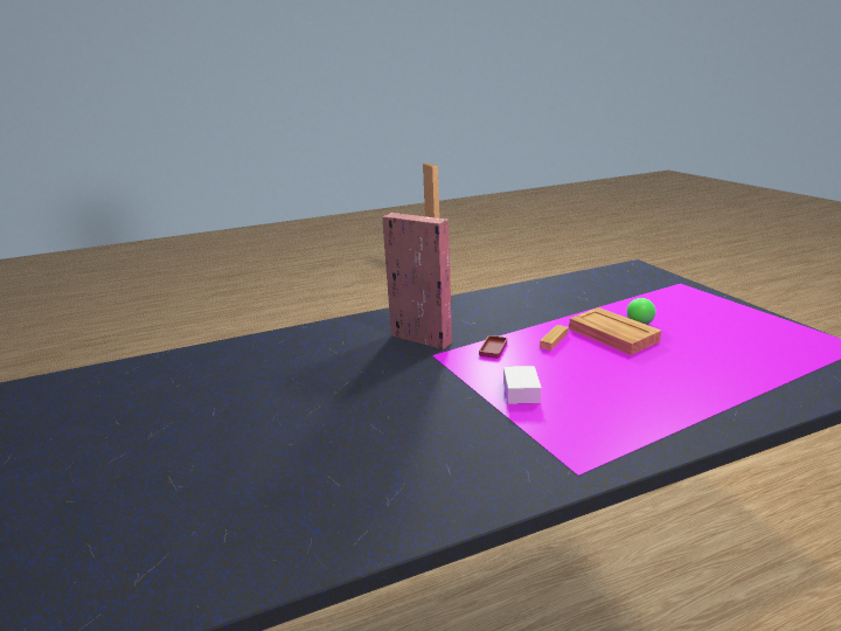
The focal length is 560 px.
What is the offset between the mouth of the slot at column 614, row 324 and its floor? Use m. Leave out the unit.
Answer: 0.003
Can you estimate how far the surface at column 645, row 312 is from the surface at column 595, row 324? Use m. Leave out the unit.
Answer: 0.105
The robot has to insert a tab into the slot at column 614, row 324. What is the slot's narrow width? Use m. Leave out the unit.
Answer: 0.045
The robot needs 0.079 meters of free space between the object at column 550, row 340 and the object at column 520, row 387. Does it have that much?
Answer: Yes
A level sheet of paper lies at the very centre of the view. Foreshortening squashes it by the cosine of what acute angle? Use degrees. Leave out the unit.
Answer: 66
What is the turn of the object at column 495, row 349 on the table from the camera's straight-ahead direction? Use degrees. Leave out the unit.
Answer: 23
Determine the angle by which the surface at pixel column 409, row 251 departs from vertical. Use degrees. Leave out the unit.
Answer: 0
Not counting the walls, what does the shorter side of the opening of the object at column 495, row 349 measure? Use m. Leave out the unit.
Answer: 0.035
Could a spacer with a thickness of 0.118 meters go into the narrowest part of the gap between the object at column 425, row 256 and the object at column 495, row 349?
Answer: No
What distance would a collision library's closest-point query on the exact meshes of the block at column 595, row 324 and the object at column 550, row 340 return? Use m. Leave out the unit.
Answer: 0.020
